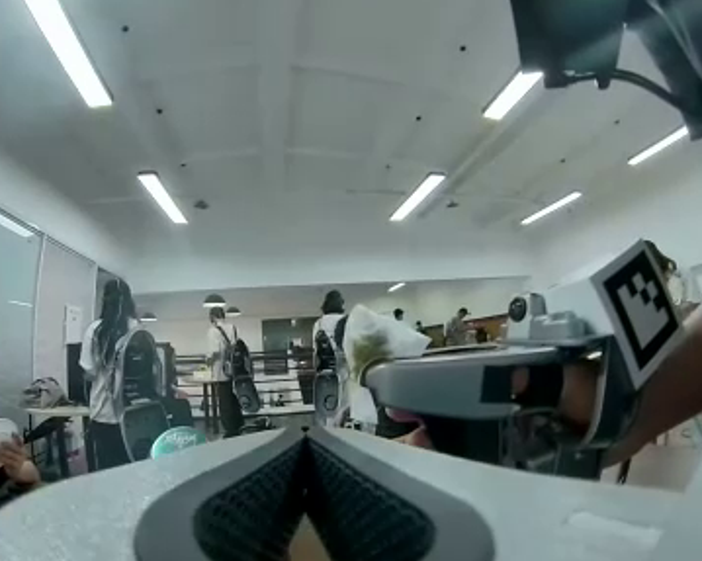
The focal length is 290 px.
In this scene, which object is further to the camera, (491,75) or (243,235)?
(243,235)

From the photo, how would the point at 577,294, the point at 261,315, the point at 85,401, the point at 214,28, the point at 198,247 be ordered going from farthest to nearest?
the point at 261,315
the point at 198,247
the point at 214,28
the point at 85,401
the point at 577,294

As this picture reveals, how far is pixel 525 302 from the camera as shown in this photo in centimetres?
19.1

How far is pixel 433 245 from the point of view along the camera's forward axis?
5819mm

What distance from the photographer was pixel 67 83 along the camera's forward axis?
1745mm

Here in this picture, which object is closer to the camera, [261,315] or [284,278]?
[284,278]

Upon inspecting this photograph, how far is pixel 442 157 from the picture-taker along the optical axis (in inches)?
168.00

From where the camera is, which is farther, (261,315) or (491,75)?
(261,315)

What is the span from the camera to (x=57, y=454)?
5.106 feet

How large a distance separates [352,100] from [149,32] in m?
2.226

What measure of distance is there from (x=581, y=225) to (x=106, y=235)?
324.60 inches

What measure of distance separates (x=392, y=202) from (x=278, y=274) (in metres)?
2.457

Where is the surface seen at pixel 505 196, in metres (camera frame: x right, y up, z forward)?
(2.897, 1.553, 5.221)

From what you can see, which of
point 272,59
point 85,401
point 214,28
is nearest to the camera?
point 85,401

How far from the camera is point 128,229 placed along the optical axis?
158.78 inches

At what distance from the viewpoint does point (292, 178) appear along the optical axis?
14.688ft

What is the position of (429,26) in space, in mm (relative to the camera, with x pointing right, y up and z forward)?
(807, 2381, 2295)

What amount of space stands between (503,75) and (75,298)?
5.590 metres

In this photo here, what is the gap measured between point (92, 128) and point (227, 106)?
1611 millimetres

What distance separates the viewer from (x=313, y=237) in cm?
518.0

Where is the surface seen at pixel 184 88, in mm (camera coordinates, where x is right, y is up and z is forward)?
(-1675, 2038, 2482)

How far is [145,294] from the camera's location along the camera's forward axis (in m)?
4.221

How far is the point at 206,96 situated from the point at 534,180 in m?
5.270
